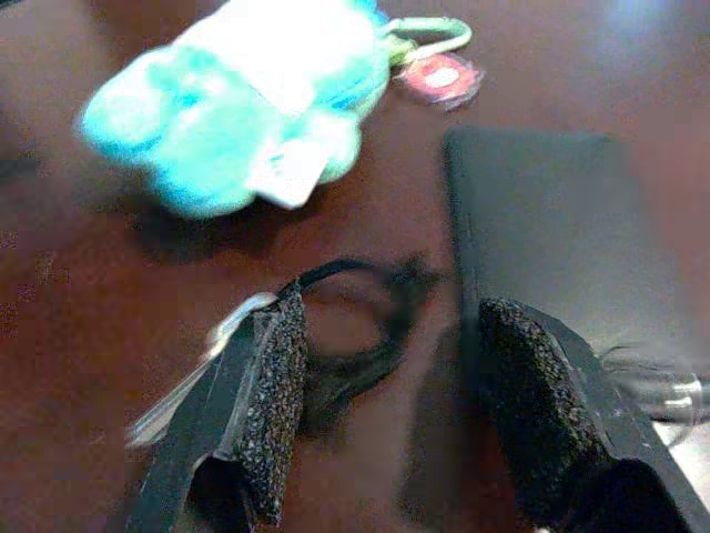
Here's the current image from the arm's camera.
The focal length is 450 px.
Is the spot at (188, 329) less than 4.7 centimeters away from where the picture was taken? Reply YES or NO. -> NO
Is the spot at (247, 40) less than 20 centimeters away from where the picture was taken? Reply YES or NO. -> YES
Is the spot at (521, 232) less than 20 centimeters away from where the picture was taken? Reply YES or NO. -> YES
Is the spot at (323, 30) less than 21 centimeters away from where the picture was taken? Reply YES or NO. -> YES
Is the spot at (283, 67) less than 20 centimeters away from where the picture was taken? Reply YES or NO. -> YES
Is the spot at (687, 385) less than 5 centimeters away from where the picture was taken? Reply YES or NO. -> NO
